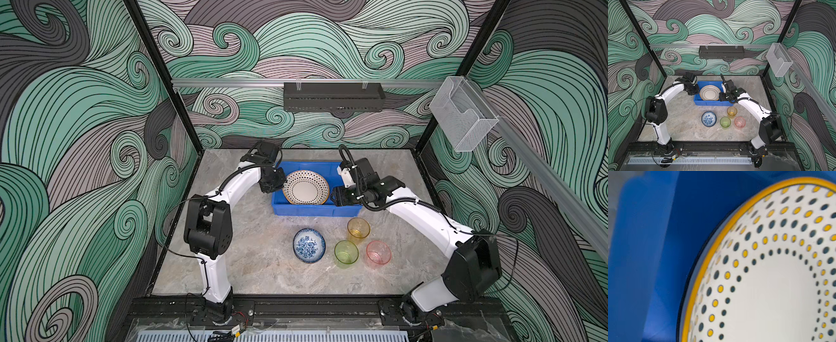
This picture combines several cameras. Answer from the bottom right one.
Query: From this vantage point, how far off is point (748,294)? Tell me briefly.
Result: Estimated at 18.3 cm.
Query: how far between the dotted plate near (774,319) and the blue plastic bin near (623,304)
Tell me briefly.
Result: Close to 14.5 cm.
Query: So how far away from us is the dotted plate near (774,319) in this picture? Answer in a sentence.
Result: I'd say 20.0 cm.
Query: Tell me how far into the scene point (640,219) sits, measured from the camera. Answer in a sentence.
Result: Point (640,219) sits about 9.0 cm away.
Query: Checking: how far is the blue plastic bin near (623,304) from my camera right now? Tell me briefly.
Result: About 8.7 cm from the camera.
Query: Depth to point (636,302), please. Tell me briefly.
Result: About 8.9 cm.
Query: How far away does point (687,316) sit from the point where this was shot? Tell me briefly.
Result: Estimated at 12.3 cm.
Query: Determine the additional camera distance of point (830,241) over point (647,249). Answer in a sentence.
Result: Point (830,241) sits 12.7 cm further back.
